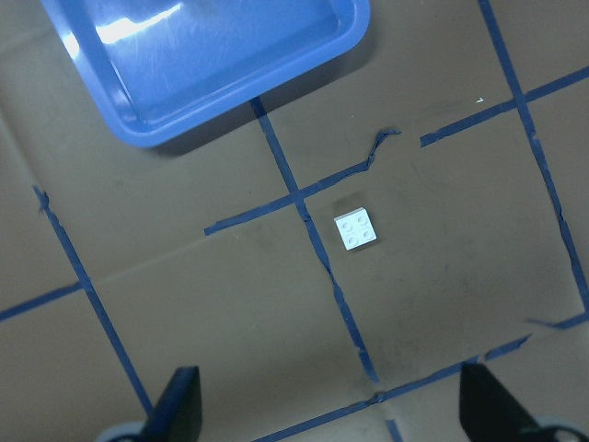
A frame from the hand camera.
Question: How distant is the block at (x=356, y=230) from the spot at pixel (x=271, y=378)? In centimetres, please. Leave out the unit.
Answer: 18.6

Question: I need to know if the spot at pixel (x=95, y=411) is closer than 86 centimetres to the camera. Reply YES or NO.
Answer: YES

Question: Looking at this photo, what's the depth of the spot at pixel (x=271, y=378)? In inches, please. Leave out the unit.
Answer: 18.2

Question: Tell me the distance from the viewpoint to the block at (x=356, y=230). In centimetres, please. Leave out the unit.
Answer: 42.4

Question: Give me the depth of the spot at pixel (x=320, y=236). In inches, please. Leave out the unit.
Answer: 17.3

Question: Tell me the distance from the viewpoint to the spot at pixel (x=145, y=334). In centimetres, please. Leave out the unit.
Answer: 45.7

